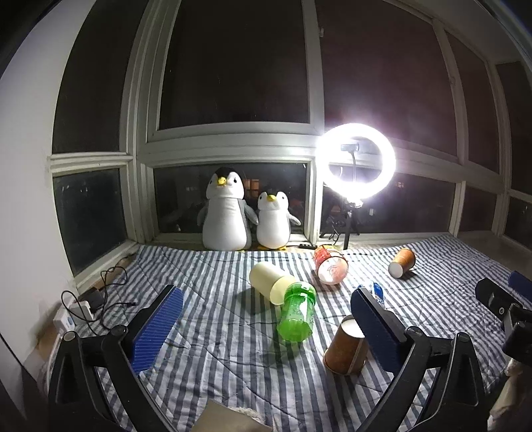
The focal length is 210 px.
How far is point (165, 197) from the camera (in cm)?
81.5
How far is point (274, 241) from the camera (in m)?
0.734
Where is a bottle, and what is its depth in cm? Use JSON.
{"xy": [294, 327], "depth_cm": 32.1}
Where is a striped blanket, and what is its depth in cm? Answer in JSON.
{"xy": [224, 353], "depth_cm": 30.0}
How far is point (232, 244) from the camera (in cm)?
69.9
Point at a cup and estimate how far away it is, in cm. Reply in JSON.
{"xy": [268, 279], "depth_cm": 43.4}
